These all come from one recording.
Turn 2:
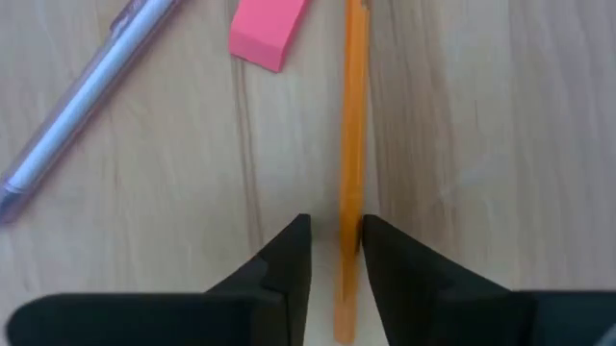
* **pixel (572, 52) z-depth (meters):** 0.093
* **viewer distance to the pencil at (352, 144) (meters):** 0.099
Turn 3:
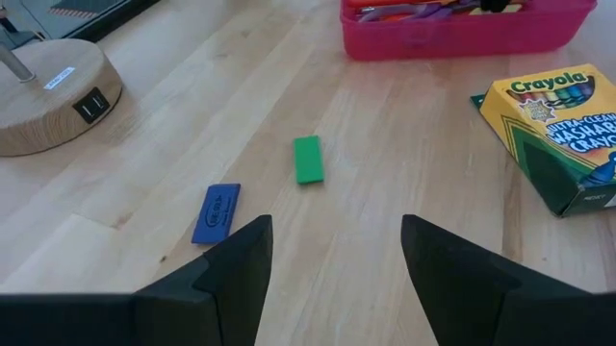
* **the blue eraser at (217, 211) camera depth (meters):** 0.204
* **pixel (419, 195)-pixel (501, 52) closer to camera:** pixel (419, 195)
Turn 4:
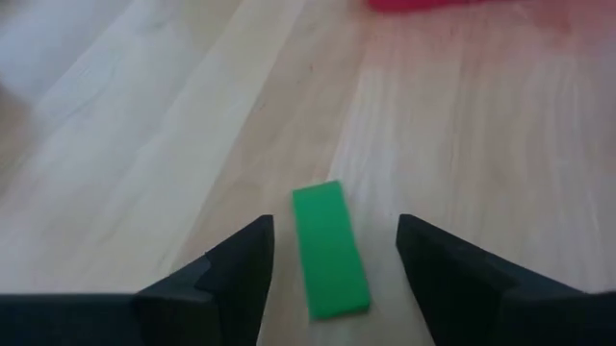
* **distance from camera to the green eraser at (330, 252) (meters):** 0.102
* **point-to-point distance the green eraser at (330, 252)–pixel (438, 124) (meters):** 0.066
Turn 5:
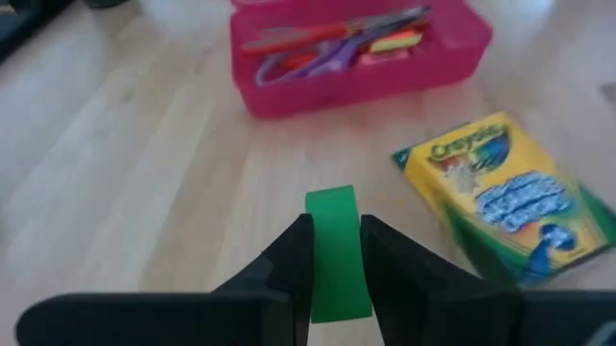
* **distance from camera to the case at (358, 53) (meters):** 0.294
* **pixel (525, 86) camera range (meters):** 0.262
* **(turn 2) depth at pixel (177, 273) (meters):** 0.111
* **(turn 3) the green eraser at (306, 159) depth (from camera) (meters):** 0.226
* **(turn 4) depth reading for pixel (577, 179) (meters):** 0.102
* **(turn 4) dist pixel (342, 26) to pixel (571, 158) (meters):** 0.118
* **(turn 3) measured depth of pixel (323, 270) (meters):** 0.177
